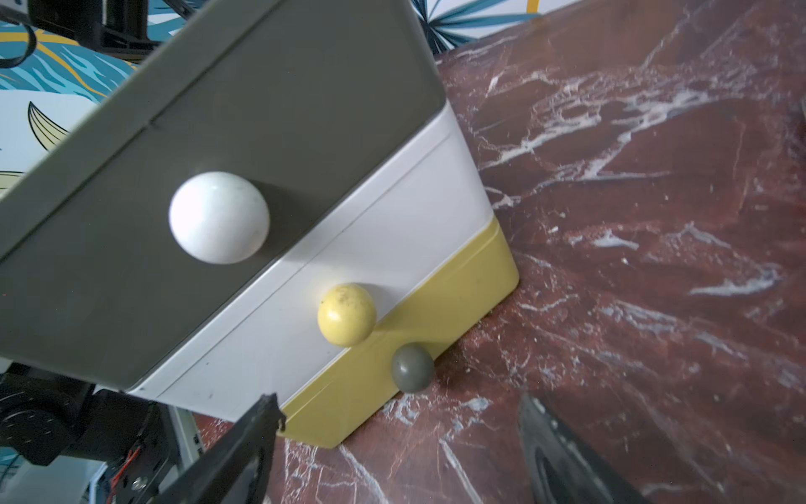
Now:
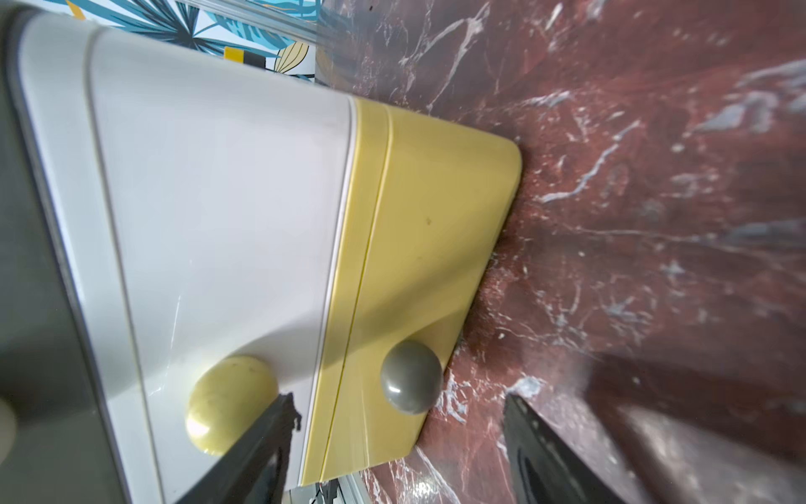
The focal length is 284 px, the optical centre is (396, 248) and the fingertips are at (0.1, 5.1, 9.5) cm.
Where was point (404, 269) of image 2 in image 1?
[451, 298]
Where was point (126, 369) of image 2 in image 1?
[311, 250]
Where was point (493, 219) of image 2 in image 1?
[494, 301]
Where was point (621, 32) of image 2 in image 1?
[579, 257]
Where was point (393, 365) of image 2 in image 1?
[410, 353]
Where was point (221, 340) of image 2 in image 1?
[358, 271]
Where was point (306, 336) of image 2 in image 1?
[389, 301]
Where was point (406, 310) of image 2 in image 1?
[432, 323]
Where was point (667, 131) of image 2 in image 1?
[587, 304]
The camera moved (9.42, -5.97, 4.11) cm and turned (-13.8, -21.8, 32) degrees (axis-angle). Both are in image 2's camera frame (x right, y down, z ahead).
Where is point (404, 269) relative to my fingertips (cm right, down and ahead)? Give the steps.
In image 1: (451, 298)
Lens distortion: small
With the camera's turn undone = (451, 298) rotated by (13.8, 21.8, -32) degrees = (576, 158)
Disparity in x = 576 - 404 = 172 px
Pixels from centre = 576 - 396 = 180 px
Depth = (focal length · move right - pixels from centre · move ahead) / disparity = (284 · 9.42 - 180 · 4.11) / 172 = (2675.28 - 739.8) / 172 = 1935.48 / 172 = 11.3 cm
Right of the camera = (x - centre x) · depth / focal length = (404 - 396) · 11.3 / 284 = 0.3 cm
Down from the camera = (y - centre y) · depth / focal length = (269 - 248) · 11.3 / 284 = 0.8 cm
From the fingertips = (right, down, depth) - fingertips = (0.3, 0.8, 11.3) - (0.1, 5.1, 9.5) = (0.2, -4.3, 1.8) cm
Would closing now pinch that exact spot? no
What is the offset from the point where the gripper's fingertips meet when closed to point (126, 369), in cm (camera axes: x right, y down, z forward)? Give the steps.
In image 1: (311, 250)
Lens distortion: small
With the camera's turn undone = (311, 250) rotated by (13.8, 21.8, -32) degrees = (411, 199)
Disparity in x = 411 - 126 = 285 px
Pixels from centre = 411 - 396 = 15 px
Depth = (focal length · move right - pixels from centre · move ahead) / disparity = (284 · 9.42 - 15 · 4.11) / 285 = (2675.28 - 61.65) / 285 = 2613.63 / 285 = 9.2 cm
Right of the camera ≈ -8.8 cm
Down from the camera ≈ 3.7 cm
From the fingertips = (right, down, depth) - fingertips = (-8.8, 3.7, 9.2) - (0.1, 5.1, 9.5) = (-8.9, -1.4, -0.3) cm
Would closing now pinch that exact spot? no
